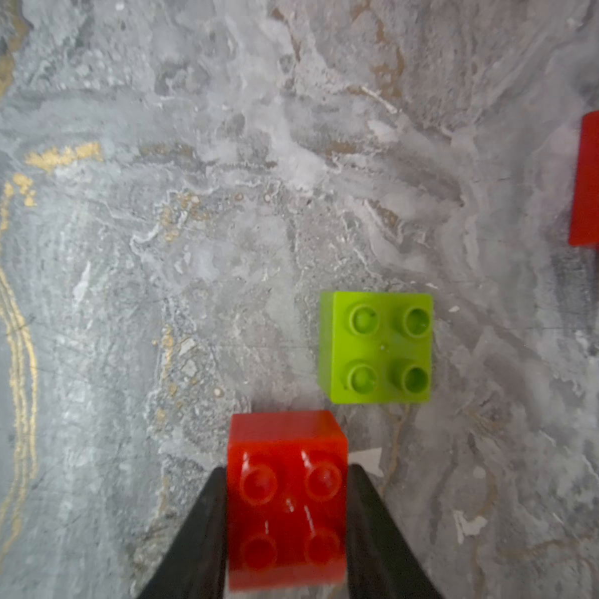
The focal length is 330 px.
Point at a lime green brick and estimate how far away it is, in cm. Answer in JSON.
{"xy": [374, 327], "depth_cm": 9.9}
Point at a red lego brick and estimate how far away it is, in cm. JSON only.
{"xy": [287, 475], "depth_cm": 8.5}
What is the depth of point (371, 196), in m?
0.121
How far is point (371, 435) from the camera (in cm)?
12.2
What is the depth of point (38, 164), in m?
0.107
